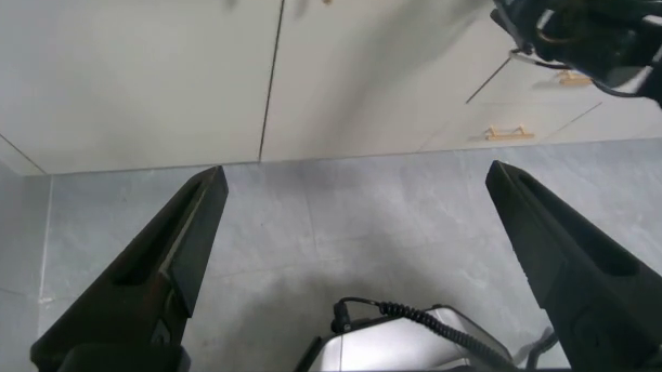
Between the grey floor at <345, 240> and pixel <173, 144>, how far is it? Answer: Roughly 43.5 centimetres
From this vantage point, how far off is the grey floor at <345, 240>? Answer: Roughly 85.2 centimetres
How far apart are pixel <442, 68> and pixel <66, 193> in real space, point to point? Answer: Roughly 76.1 centimetres
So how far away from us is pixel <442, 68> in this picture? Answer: Roughly 60.1 centimetres
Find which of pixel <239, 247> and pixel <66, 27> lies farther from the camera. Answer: Pixel <239, 247>
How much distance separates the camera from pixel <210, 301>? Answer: Roughly 72.4 centimetres
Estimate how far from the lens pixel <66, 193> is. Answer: Roughly 71.2 centimetres
